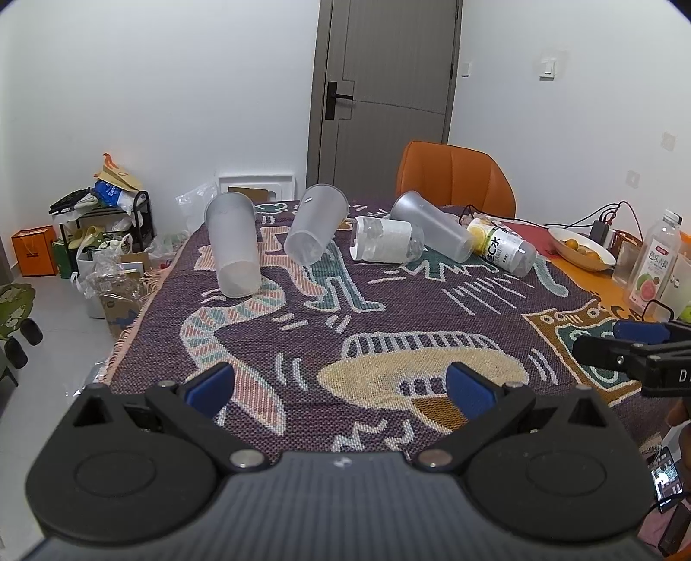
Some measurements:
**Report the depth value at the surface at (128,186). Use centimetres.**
I'd say 147.1 cm.

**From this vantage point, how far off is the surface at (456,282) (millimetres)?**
It's roughly 455 mm from the lens.

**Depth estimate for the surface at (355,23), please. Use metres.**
Around 1.355 m.

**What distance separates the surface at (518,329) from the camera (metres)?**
That's 0.367 m.

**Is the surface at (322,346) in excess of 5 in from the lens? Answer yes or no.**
Yes.

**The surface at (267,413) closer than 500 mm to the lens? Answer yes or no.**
Yes.

